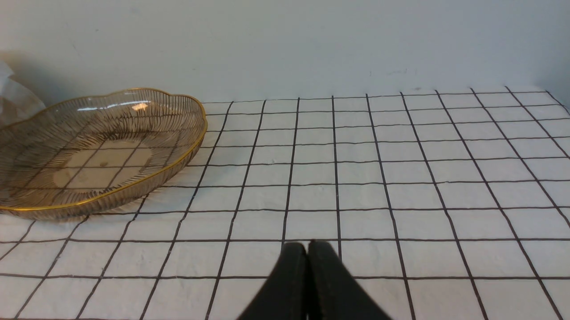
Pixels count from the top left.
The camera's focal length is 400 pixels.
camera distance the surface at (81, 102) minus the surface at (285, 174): 10.3 centimetres
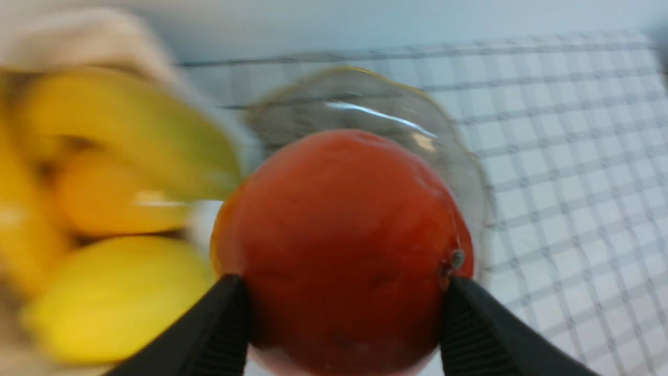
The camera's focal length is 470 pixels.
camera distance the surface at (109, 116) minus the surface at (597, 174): -33.7 centimetres
